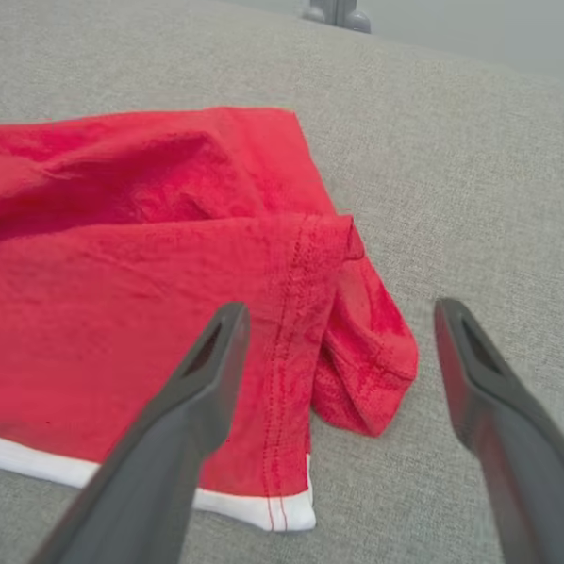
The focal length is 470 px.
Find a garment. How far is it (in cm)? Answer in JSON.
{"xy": [50, 268], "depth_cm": 19.4}
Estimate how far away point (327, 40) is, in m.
0.40
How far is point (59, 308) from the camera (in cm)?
19.3
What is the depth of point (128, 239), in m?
0.19
